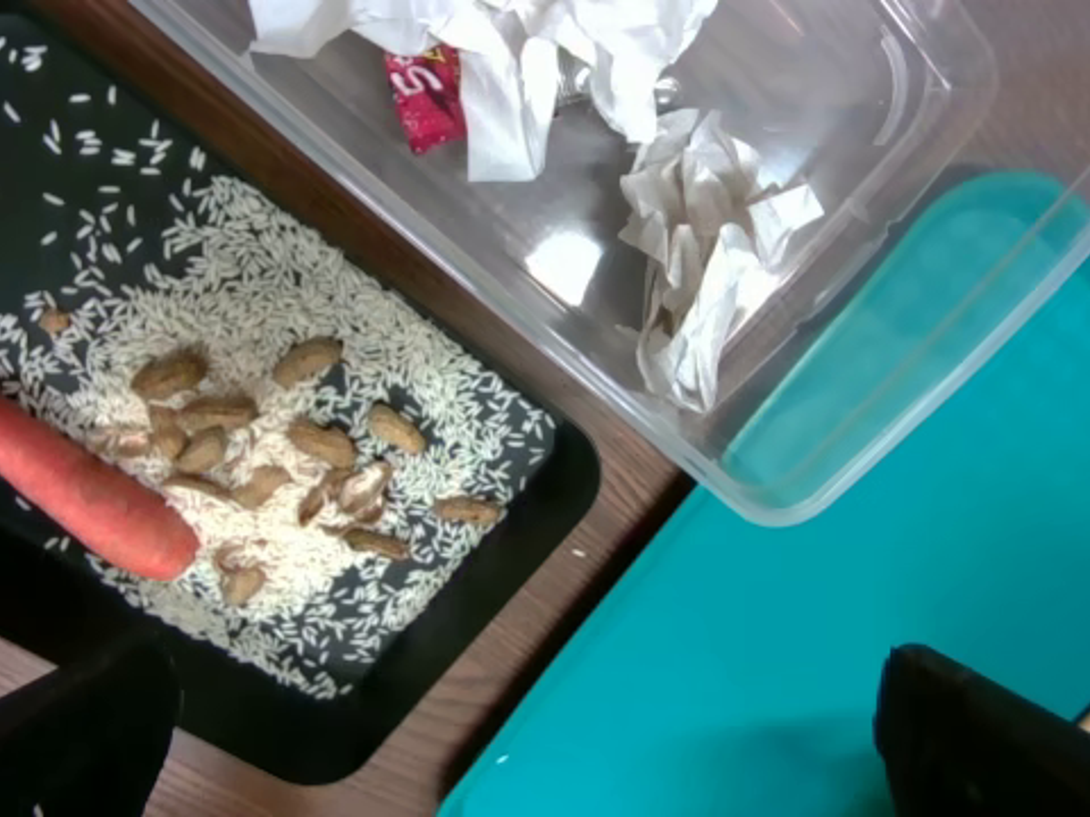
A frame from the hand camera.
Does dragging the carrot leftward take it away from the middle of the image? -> Yes
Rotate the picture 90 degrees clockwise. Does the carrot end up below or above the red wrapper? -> Above
